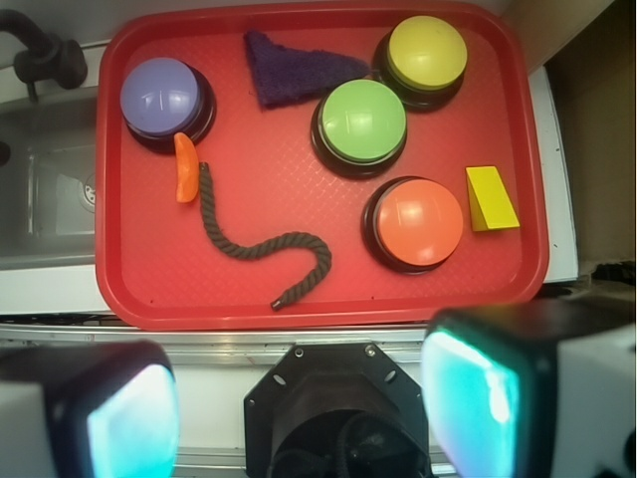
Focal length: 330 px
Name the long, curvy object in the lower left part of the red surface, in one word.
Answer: Rope
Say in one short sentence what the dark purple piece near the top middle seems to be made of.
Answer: It seems to be made of soft, fuzzy fabric.
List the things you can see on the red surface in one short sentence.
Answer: There are four round push buttons, a dark purple cloth, a dark rope, a yellow wedge-shaped block and a small orange curved object.
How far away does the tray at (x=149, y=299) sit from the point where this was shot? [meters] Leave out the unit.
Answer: 0.292
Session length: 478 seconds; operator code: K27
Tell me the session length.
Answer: 478 seconds
